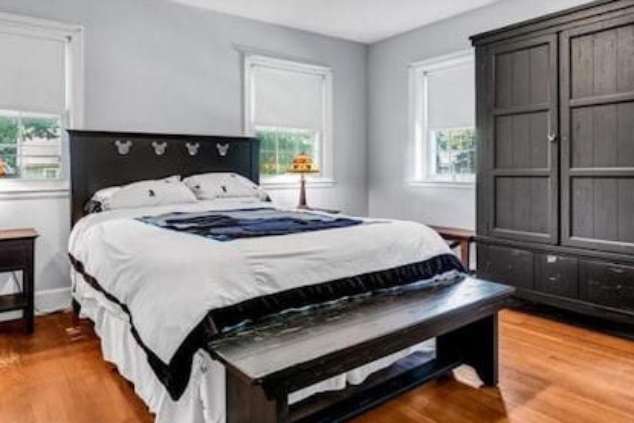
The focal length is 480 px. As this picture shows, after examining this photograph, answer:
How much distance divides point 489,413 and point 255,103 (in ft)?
11.2

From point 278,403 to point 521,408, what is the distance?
1278mm

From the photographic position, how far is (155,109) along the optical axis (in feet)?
13.1

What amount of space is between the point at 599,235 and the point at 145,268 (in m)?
2.75

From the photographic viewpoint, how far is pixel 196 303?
69.2 inches

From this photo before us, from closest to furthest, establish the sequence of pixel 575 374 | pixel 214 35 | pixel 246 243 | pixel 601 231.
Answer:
pixel 246 243 < pixel 575 374 < pixel 601 231 < pixel 214 35

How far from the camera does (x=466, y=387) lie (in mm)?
2474

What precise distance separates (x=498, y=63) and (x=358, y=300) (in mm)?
2311

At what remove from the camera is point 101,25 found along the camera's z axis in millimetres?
3669

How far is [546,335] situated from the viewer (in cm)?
321

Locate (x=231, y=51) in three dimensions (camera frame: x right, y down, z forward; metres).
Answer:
(-0.82, -1.53, 4.41)

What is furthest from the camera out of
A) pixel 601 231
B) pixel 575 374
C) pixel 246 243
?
pixel 601 231

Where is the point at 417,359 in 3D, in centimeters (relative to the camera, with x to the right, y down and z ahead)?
(55, 80, 270)

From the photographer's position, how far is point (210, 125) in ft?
14.2

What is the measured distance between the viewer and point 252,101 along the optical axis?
4.61 metres

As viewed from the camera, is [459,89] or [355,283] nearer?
[355,283]

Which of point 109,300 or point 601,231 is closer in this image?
point 109,300

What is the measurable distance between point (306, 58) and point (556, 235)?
9.84 ft

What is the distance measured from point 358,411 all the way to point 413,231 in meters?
0.99

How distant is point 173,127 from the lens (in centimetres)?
411

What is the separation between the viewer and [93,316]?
305cm

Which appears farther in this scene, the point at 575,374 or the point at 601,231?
the point at 601,231

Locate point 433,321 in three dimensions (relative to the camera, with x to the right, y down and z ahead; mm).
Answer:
(483, 454, 2065)
